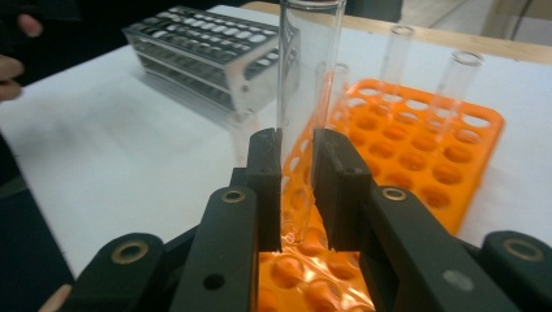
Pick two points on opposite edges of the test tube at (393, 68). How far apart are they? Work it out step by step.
Physical size: about 7.0 cm
Edges: (384, 112), (404, 24)
Size in the image = sqrt((404 - 384)^2 + (112 - 24)^2) = 90 px
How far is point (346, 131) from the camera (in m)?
0.214
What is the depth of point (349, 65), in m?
0.396
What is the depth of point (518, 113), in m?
0.282
